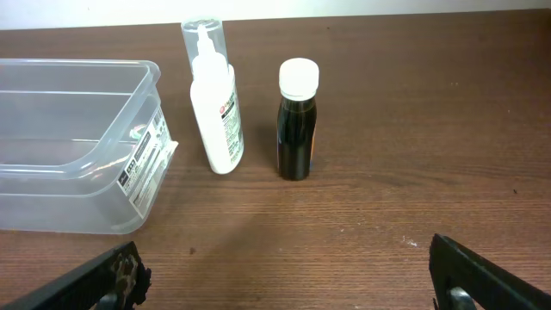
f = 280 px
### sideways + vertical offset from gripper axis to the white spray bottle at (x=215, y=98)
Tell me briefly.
4.6 centimeters left and 1.9 centimeters up, then it's aligned.

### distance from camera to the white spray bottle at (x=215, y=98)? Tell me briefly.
22.1 centimeters.

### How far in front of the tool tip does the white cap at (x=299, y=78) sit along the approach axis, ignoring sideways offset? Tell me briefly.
About 14.2 centimeters, forward only.

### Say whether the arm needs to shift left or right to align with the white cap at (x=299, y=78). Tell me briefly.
Confirmed: right.

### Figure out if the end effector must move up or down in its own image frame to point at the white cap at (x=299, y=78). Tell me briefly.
Up, in its own frame.

